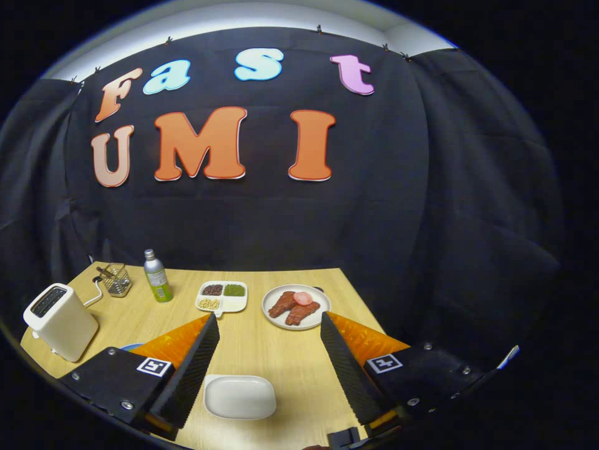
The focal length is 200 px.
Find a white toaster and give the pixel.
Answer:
(59, 320)

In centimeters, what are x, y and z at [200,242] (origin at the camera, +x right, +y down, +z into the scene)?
(-40.7, 8.0, 77.3)

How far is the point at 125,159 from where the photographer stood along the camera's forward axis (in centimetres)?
59.6

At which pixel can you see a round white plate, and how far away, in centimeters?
(296, 306), 54.9 centimeters

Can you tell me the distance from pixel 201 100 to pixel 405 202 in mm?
933

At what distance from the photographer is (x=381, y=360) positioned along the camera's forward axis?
6.8 centimetres

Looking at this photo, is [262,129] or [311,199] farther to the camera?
[311,199]

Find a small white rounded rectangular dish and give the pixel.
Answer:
(239, 397)

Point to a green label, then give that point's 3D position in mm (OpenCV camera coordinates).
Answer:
(156, 276), at (-405, 170, 467)

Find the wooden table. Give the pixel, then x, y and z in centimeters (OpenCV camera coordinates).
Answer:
[264,350], at (-7.2, 34.3, 39.7)

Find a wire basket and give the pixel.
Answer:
(116, 279)

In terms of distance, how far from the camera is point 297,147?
69.5cm

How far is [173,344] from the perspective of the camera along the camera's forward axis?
7.9cm

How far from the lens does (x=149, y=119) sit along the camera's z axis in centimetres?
55.1

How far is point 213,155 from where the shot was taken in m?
0.65

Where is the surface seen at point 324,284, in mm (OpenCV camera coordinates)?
(98, 245, 719)

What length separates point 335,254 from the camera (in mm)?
874

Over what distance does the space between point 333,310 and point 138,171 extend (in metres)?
0.95

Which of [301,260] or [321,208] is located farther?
[301,260]

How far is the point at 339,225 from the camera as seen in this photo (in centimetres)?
82.6

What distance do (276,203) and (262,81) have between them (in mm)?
561

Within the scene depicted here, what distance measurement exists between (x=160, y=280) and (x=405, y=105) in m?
1.19
